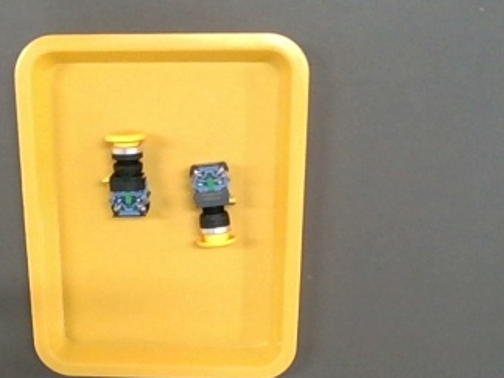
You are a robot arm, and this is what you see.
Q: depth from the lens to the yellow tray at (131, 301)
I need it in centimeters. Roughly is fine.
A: 63 cm
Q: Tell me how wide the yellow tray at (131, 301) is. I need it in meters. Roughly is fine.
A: 0.27 m
